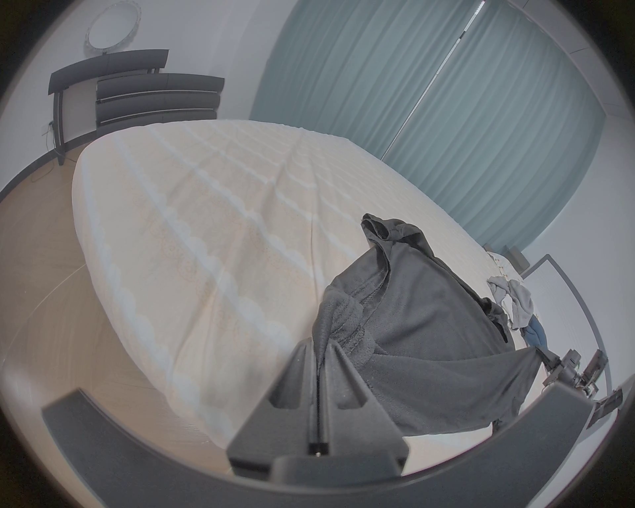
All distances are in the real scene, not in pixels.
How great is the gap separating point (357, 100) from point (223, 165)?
1.614 meters

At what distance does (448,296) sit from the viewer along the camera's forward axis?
246mm

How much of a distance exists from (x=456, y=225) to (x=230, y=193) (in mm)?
1274

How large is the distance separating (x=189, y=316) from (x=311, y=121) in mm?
1915

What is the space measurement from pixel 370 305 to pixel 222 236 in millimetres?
161

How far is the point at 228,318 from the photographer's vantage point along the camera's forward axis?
112 mm

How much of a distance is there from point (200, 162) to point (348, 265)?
0.874ft

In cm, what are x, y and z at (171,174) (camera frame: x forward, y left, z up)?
(17.2, 19.2, 10.5)

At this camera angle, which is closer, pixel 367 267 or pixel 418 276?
pixel 367 267

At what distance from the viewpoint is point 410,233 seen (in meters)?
0.277

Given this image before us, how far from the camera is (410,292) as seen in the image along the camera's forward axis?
0.686 feet

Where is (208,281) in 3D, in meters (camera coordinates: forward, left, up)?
(0.121, 0.085, -0.022)

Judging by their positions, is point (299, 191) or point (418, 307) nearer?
point (418, 307)

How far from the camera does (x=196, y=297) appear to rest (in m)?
0.110

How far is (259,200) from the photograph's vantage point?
21.0cm

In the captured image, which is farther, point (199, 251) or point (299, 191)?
point (299, 191)

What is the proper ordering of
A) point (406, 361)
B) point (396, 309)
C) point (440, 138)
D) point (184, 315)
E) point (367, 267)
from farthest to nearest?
1. point (440, 138)
2. point (367, 267)
3. point (396, 309)
4. point (406, 361)
5. point (184, 315)

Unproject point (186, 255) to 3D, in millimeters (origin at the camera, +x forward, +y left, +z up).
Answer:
(125, 111, -1)

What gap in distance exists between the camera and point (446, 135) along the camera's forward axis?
1.005 m

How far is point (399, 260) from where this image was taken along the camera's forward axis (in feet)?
0.815

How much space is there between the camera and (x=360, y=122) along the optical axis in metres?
1.273

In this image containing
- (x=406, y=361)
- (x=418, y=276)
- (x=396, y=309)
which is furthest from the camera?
(x=418, y=276)

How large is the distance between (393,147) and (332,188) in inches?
54.25
